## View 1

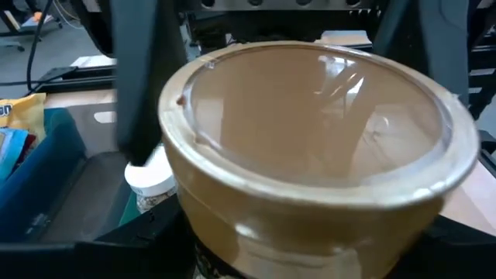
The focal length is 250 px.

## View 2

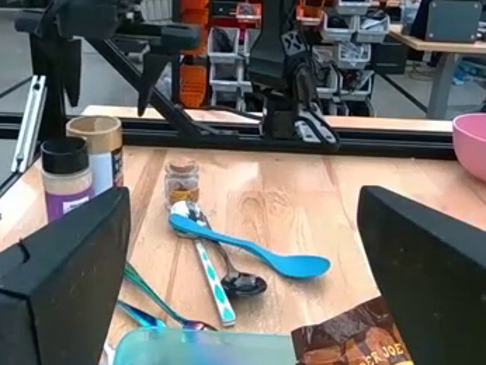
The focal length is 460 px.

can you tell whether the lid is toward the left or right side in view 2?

left

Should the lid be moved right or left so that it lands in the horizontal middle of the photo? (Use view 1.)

left

